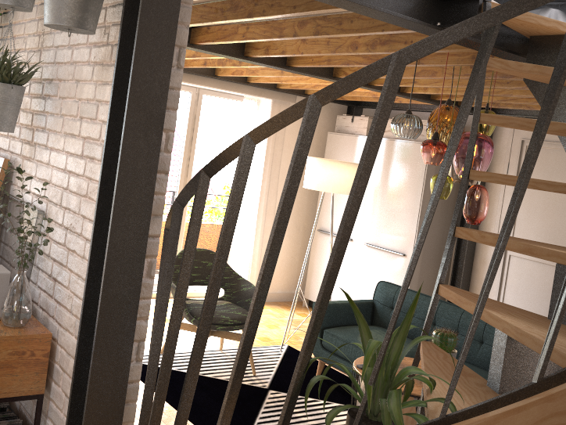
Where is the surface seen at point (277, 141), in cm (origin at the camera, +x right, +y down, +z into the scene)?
(-6, -79, 764)

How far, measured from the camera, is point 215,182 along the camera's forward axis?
754cm

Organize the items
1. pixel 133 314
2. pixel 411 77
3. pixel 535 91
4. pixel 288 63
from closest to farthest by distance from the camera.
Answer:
pixel 133 314
pixel 535 91
pixel 411 77
pixel 288 63

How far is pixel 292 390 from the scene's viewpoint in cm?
193

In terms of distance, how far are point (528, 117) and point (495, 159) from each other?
58 cm

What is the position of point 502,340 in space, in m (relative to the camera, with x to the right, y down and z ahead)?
(0.69, 0.40, 2.24)

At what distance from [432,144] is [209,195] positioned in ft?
13.2

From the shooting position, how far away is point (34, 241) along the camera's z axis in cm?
284

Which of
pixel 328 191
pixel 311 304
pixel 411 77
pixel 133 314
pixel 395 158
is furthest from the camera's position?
pixel 311 304

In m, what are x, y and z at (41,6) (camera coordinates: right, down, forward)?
(-1.11, -0.95, 3.11)

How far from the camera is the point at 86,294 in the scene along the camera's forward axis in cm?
224

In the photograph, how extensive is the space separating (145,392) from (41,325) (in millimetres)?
493

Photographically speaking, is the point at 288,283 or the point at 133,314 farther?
the point at 288,283

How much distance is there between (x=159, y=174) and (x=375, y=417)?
40.1 inches

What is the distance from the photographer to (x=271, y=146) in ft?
24.8

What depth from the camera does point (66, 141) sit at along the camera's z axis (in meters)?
2.73

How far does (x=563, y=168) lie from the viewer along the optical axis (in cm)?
616

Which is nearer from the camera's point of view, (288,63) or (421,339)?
(421,339)

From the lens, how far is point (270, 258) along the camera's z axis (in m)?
1.97

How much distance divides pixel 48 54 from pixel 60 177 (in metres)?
0.62

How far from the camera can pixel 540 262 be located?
630 centimetres

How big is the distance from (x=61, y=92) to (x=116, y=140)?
762 mm

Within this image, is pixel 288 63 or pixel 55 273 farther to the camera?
pixel 288 63
